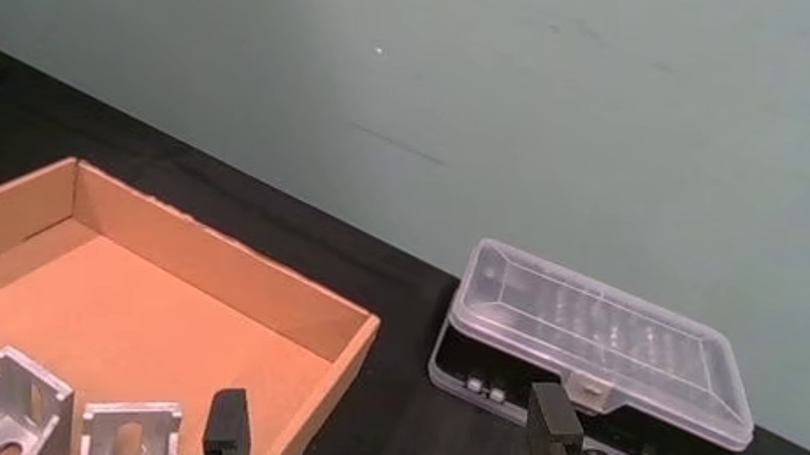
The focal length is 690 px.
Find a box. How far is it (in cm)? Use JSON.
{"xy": [650, 382], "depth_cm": 34.8}
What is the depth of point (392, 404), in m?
0.354
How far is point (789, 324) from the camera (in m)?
0.637
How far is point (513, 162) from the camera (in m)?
0.705
